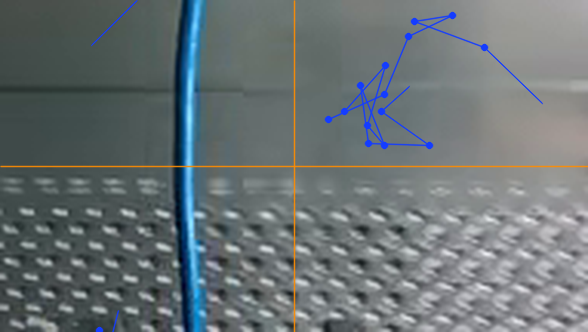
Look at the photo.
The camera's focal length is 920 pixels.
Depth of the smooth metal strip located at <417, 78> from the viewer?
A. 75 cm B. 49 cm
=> B
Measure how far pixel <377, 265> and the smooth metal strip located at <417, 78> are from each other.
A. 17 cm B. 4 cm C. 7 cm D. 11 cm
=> D
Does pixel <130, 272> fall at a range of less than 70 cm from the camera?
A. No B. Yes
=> B
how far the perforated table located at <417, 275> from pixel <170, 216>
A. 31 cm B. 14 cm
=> B
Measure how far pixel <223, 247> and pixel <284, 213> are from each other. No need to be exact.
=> 4 cm
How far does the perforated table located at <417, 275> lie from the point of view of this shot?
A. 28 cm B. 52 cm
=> B
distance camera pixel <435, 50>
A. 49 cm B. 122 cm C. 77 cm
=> A
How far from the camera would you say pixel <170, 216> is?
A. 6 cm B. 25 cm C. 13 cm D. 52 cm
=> D
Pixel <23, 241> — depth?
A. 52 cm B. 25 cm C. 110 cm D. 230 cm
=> A
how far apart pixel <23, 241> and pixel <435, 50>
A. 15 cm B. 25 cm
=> B
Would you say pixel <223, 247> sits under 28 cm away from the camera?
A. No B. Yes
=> A
